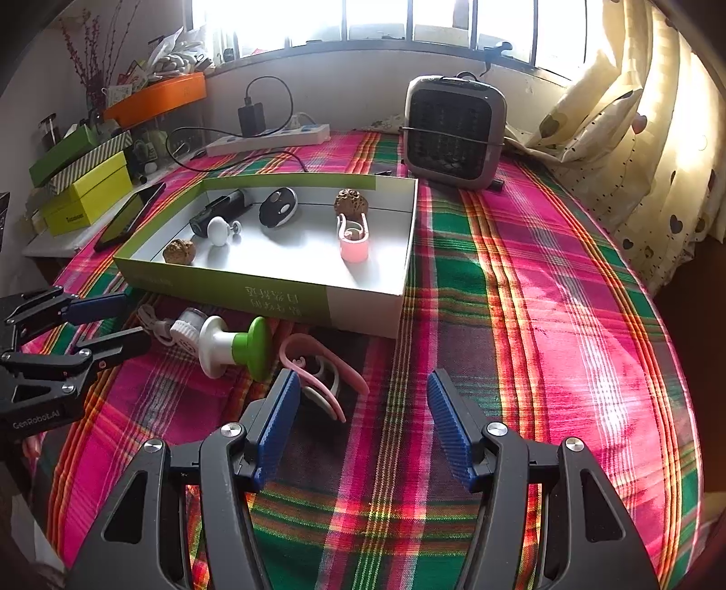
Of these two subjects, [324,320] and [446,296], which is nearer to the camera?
[324,320]

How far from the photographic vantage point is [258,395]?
134 millimetres

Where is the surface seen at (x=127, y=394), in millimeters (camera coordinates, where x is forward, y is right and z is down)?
(127, -151, 58)

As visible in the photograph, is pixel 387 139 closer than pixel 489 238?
No

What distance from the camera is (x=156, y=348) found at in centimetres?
15.2

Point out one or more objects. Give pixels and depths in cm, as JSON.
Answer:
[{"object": "dark phone", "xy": [132, 216], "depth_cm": 28.2}, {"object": "small grey fan heater", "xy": [454, 132], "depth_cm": 25.1}, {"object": "power strip", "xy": [272, 139], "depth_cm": 43.3}]

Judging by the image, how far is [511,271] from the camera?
0.20 metres

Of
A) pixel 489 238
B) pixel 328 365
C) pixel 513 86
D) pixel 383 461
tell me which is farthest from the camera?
pixel 513 86

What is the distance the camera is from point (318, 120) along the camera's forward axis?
535 millimetres

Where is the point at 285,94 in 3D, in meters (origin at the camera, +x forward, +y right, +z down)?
(0.498, -0.175, -0.488)

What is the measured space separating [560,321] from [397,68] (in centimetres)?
57.7

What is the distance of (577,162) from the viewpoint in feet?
1.16

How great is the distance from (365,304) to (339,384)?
0.137 feet

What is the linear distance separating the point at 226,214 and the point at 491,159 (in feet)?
0.93

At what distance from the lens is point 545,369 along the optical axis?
0.455 feet

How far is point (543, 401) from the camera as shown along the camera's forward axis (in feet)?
0.41

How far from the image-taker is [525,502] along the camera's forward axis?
4.4cm

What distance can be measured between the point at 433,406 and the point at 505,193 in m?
0.31
